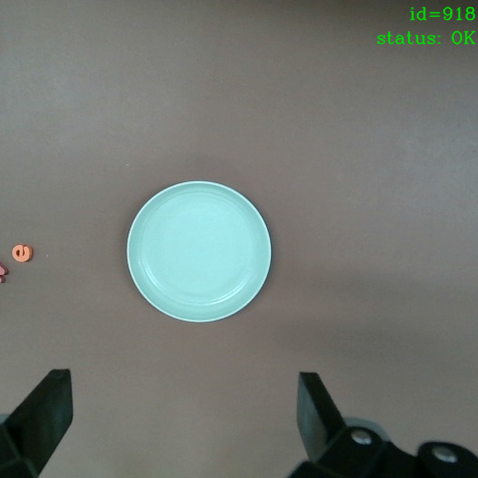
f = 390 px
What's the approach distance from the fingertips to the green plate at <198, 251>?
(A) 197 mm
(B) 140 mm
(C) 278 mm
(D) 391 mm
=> D
